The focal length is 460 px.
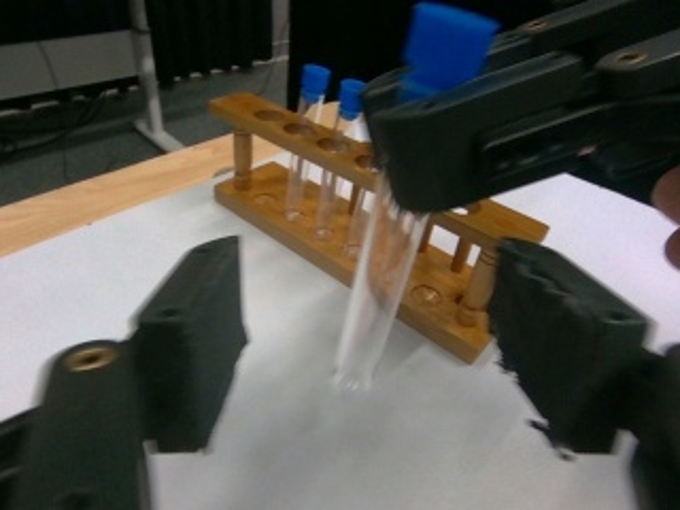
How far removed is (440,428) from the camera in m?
0.242

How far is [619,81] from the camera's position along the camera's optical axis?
8.3 centimetres

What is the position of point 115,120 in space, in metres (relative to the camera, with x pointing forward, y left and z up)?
(1.889, 0.935, 0.563)

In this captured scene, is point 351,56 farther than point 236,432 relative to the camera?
Yes

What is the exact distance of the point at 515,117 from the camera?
0.292 feet

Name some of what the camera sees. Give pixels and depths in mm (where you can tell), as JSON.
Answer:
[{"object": "tube", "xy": [385, 287]}, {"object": "wooden rack", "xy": [319, 253], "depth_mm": 324}]

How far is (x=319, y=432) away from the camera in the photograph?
9.12 inches

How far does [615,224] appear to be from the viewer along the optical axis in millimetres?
419

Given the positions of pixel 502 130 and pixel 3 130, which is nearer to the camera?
pixel 502 130

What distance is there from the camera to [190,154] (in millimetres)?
483

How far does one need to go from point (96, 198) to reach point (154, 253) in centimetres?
12.6

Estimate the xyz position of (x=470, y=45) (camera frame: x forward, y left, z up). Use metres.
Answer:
(0.089, -0.025, 0.040)

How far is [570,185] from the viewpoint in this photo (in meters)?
0.467

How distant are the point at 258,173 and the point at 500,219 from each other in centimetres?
22.0

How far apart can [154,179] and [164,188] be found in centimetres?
1.9

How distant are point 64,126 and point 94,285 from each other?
184.9 centimetres

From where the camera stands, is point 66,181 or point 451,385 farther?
point 66,181

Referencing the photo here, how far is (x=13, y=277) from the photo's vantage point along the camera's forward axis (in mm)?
290
